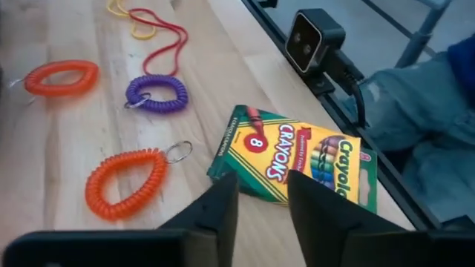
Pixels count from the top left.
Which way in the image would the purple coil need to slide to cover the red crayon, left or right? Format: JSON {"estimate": "right"}
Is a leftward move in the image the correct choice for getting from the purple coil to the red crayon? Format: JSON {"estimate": "no"}
